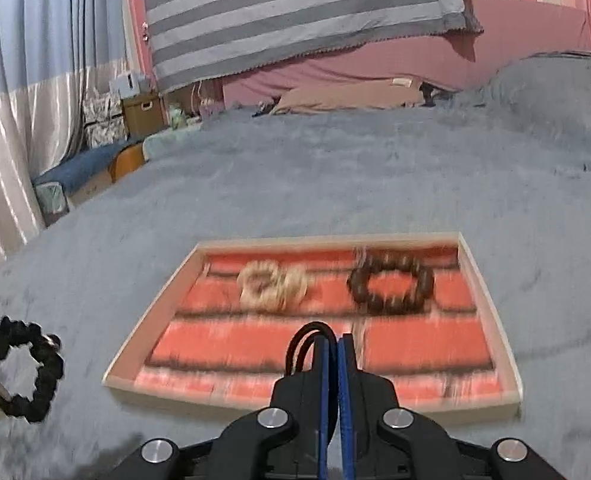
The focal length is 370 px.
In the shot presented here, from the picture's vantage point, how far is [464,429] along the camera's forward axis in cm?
21.4

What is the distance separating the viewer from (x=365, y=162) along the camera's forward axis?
2.535 ft

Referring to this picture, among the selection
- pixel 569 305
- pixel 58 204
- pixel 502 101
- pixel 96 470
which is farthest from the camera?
pixel 58 204

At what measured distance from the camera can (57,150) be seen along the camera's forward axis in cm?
177.5

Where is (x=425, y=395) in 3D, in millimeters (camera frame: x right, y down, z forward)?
(99, 120, 254)

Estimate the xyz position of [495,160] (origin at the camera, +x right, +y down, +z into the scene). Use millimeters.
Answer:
(433, -179, 709)

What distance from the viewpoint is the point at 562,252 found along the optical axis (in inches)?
14.67

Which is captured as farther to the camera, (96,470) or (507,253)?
(507,253)

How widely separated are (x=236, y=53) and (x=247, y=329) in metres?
1.757

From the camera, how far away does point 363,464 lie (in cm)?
6.6

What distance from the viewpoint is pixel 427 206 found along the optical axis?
54.8 cm

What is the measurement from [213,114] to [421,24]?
3.632 ft

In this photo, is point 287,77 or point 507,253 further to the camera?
point 287,77

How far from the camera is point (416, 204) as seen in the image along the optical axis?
1.831 feet

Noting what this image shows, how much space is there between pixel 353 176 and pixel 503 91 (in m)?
0.965

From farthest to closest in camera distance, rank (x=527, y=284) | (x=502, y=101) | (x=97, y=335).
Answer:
1. (x=502, y=101)
2. (x=97, y=335)
3. (x=527, y=284)

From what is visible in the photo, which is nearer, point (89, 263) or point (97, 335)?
point (97, 335)

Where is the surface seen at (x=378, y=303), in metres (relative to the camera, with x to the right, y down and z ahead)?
(0.081, 0.061, 0.350)

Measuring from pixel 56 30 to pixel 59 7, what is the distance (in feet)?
0.461

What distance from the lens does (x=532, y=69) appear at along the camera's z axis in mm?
1151

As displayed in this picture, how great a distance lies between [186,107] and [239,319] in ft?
6.607

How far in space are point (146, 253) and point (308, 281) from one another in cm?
30.4

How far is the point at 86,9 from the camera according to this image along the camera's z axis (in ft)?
5.354
